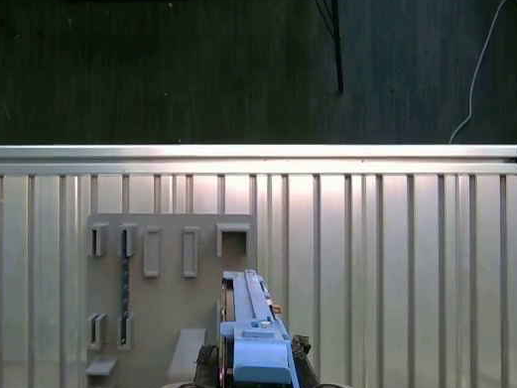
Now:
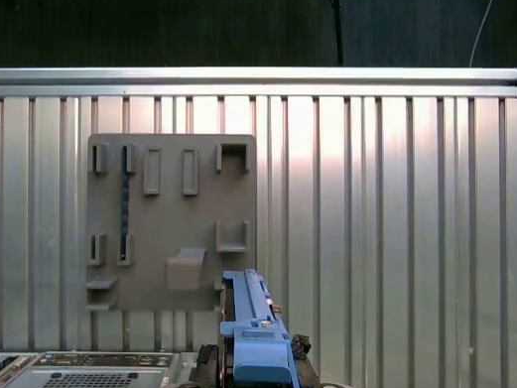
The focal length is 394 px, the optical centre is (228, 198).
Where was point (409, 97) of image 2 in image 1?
[410, 175]
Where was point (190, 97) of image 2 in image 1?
[189, 175]
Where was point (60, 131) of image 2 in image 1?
[59, 209]
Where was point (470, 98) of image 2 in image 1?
[471, 175]
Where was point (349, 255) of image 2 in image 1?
[349, 333]
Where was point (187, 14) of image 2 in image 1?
[187, 43]
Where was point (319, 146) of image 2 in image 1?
[319, 223]
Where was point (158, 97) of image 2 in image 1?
[157, 175]
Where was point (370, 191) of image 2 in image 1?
[370, 269]
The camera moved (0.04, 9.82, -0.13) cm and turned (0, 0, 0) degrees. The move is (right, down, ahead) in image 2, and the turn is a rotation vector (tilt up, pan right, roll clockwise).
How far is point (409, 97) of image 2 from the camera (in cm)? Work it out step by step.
Match in image 1: (410, 175)
Lens distortion: small
Without the rotation = (410, 175) rotated by (0, 0, 0) degrees = (410, 175)
Parallax in y = 175 - 97 = 78 px
Pixels from centre = 175 - 198 = -23 px
Depth = (focal length * move down - pixels from centre * move ahead) / parallax = (394 * 9.82 - (-23) * (-0.13)) / 78 = (3869.08 - 2.99) / 78 = 3866.09 / 78 = 49.6 cm
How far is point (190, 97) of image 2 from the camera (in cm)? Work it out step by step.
Match in image 1: (189, 175)
Lens distortion: small
Without the rotation = (189, 175) rotated by (0, 0, 0) degrees = (189, 175)
Parallax in y = 175 - 97 = 78 px
Pixels from centre = 175 - 198 = -23 px
Depth = (focal length * move down - pixels from centre * move ahead) / parallax = (394 * 9.82 - (-23) * (-0.13)) / 78 = (3869.08 - 2.99) / 78 = 3866.09 / 78 = 49.6 cm
